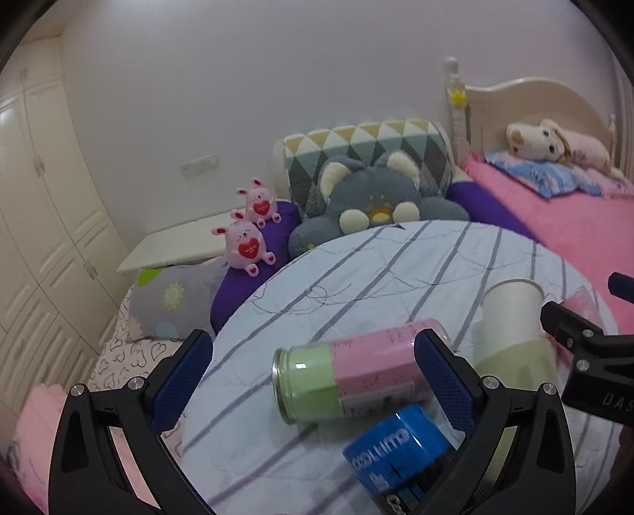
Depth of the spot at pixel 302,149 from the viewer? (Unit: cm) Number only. 89.2
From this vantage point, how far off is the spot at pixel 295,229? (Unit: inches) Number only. 31.1
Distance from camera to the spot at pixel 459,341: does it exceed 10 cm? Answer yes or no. Yes.
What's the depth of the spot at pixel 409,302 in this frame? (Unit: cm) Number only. 25.9
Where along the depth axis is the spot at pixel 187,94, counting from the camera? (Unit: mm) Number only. 854
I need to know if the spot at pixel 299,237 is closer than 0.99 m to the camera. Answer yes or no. Yes.
